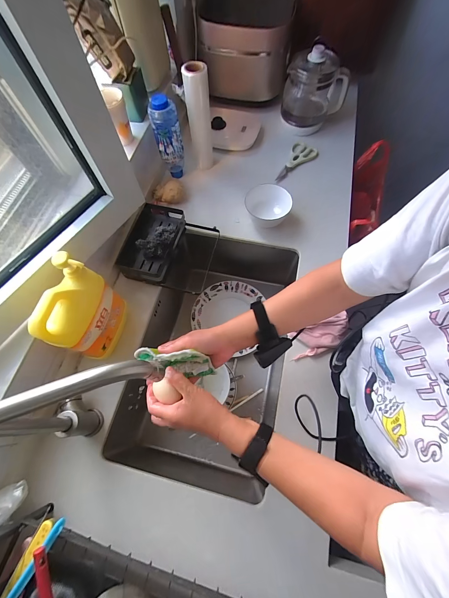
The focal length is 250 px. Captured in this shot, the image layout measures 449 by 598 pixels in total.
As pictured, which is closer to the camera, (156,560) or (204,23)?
(156,560)

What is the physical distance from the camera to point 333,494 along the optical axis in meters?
0.298

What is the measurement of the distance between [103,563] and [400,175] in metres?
1.726

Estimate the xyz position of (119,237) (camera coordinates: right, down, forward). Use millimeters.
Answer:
(-278, -161, 668)

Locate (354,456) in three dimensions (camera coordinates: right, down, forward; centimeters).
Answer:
(30.9, 37.8, 59.7)

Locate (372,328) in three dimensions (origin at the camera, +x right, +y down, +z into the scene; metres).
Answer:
(0.227, 0.047, 0.389)

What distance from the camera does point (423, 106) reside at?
42.42 inches

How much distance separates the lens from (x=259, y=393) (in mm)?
751

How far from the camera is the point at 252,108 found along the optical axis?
0.927m

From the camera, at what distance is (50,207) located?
23.81 inches

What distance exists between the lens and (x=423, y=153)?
3.956 feet

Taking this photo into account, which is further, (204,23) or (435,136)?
(435,136)

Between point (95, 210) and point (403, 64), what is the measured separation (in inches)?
49.02

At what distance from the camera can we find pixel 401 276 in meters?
0.308

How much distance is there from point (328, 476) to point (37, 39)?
645 mm

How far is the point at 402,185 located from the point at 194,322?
1.281 m

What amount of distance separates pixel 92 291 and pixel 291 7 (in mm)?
1300

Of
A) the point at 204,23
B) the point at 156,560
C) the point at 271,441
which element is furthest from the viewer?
the point at 204,23

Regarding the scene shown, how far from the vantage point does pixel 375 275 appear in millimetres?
326

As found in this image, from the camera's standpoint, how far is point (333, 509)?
290mm

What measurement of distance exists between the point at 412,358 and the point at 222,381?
0.466 m

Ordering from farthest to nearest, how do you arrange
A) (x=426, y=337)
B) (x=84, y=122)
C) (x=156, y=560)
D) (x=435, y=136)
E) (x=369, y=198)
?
1. (x=435, y=136)
2. (x=369, y=198)
3. (x=156, y=560)
4. (x=84, y=122)
5. (x=426, y=337)
